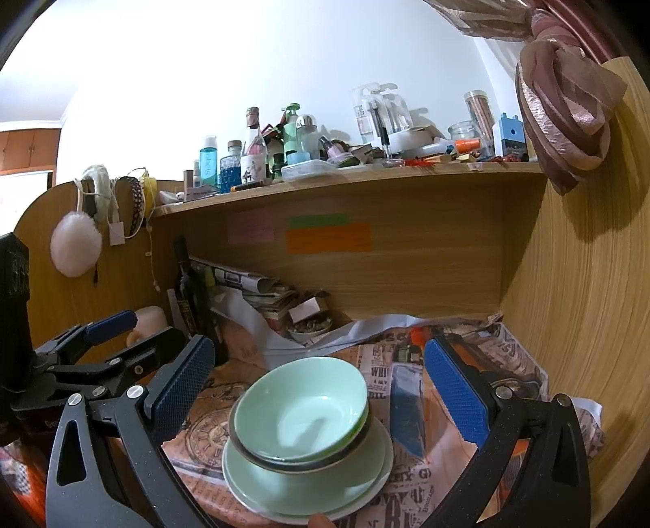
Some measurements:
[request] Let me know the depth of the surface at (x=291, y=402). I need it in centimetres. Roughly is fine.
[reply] 28 centimetres.
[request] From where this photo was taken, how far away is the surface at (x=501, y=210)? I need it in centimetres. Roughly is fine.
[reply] 44 centimetres.
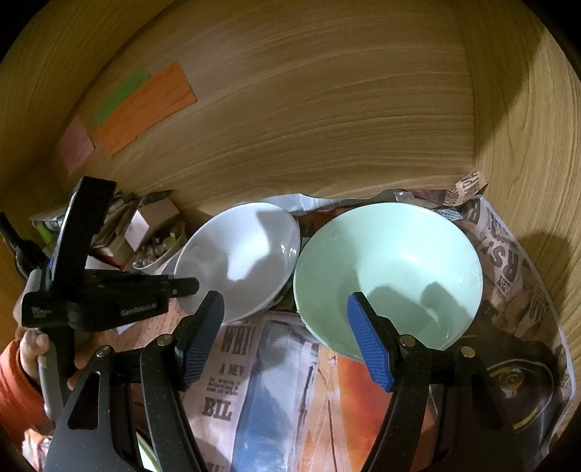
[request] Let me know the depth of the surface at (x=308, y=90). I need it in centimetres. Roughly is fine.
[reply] 20 centimetres.
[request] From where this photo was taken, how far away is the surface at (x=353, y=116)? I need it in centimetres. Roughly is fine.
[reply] 20 centimetres.
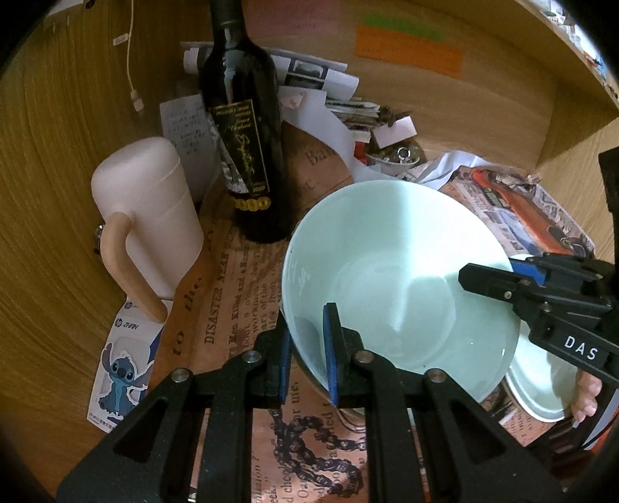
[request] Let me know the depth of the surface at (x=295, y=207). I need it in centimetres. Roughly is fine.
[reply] 29 centimetres.
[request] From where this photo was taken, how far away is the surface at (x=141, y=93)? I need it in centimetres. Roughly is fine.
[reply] 16 centimetres.
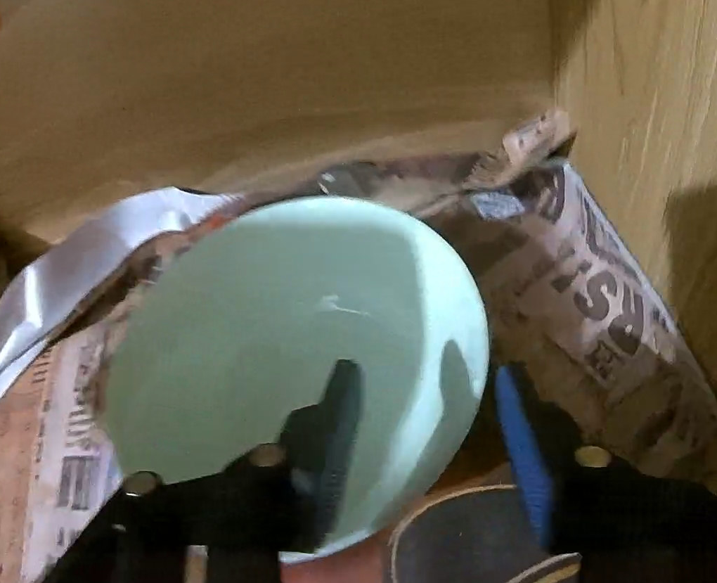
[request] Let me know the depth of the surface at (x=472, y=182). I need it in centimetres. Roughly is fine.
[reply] 24 centimetres.
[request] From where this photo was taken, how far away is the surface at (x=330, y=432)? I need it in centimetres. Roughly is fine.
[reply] 9 centimetres.
